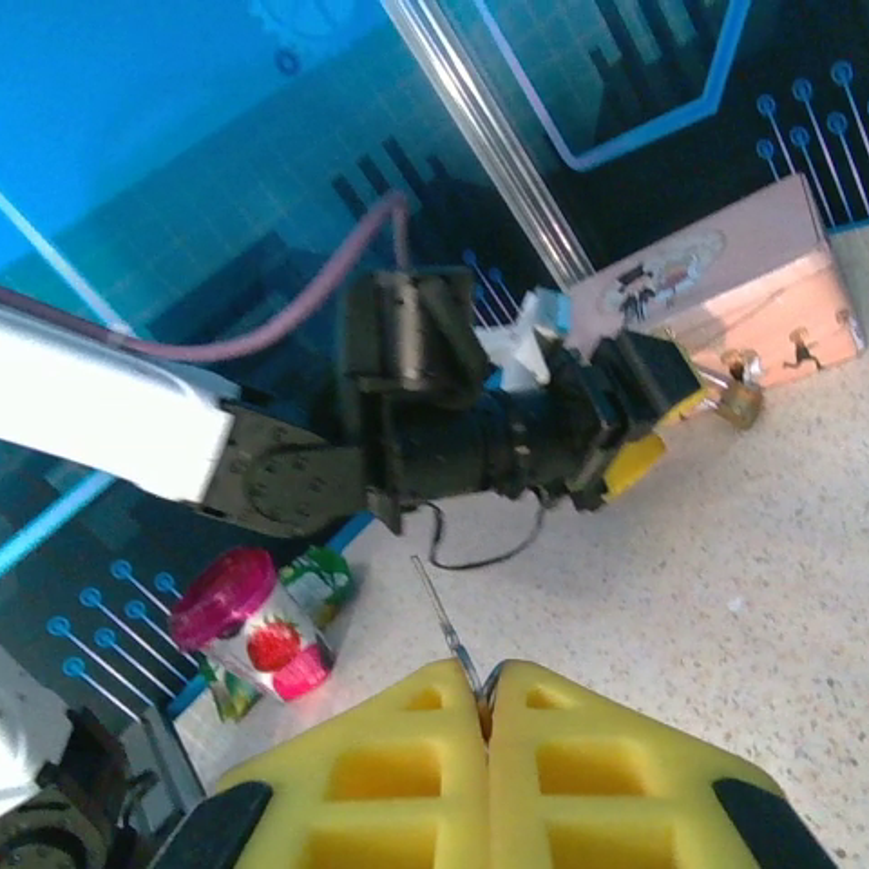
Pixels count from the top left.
- Can u tell how long the pink-lidded strawberry cup at 236,616 is
(in millimeters) A rough figure will do.
- 121 mm
- Would you mind estimating how wide the pink-lidded strawberry cup at 236,616 is (millimeters)? A rough figure will do.
- 75 mm
- Compute the norm of the vector from the pink-lidded strawberry cup at 236,616 to the pink box at 743,288. (in millimeters) A rough figure will do.
- 428 mm
